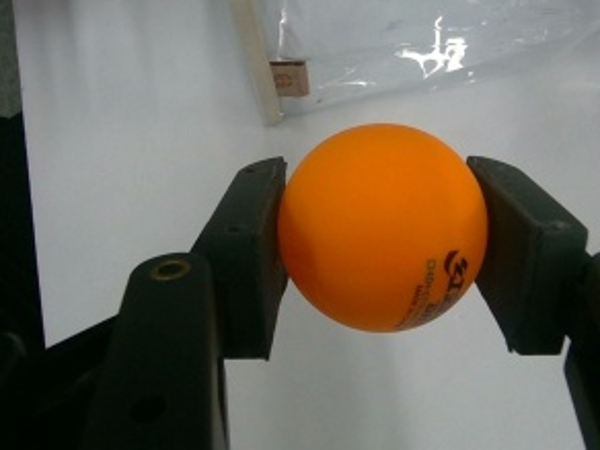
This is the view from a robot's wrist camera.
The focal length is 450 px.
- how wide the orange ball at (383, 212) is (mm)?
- 42 millimeters
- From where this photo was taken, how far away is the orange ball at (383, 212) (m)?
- 0.083 meters
